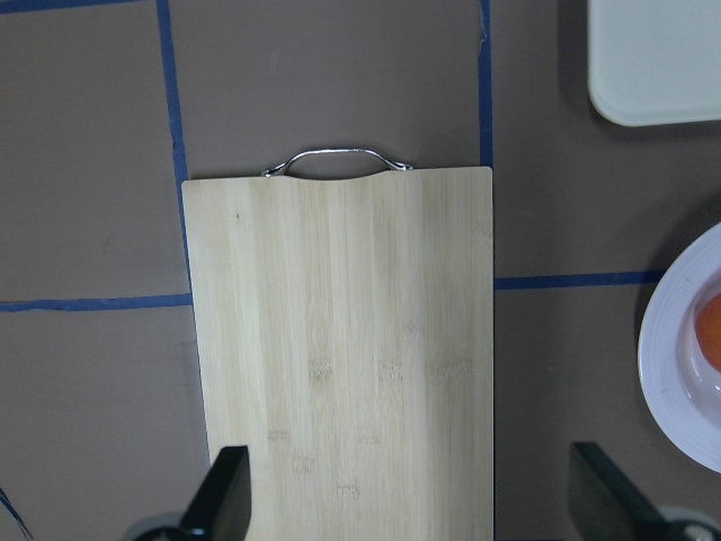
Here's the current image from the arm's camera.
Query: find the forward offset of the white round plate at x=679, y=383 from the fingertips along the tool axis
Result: 243 millimeters
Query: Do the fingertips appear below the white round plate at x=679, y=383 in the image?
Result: yes
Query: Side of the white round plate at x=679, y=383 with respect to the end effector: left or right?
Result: right
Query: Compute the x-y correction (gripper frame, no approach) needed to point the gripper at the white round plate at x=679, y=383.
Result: right 236 millimeters, down 56 millimeters
